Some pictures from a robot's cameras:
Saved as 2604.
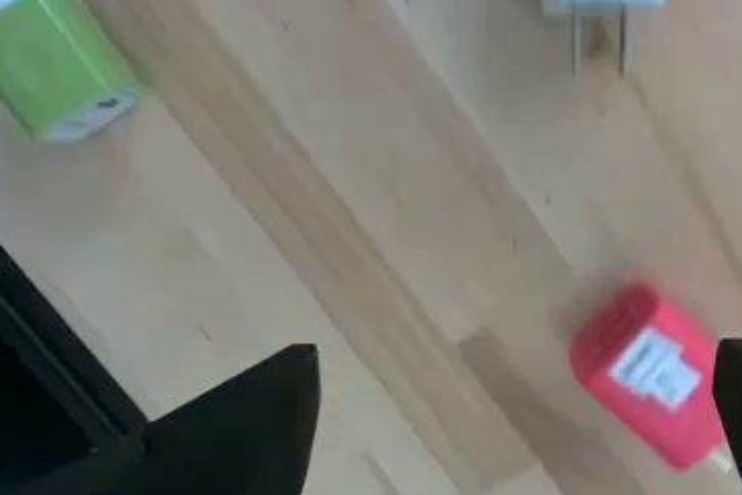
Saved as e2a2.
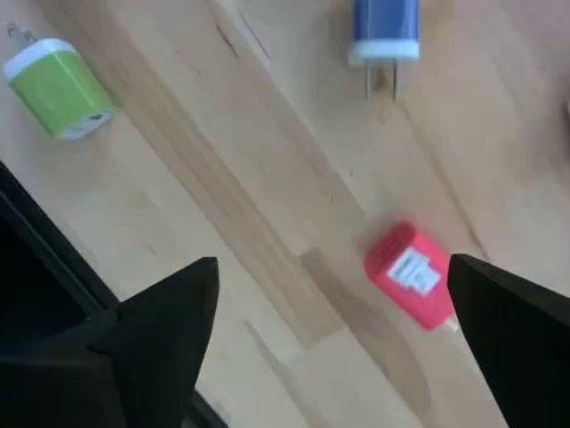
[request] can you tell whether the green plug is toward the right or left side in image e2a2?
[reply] left
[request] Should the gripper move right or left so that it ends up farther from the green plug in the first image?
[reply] right
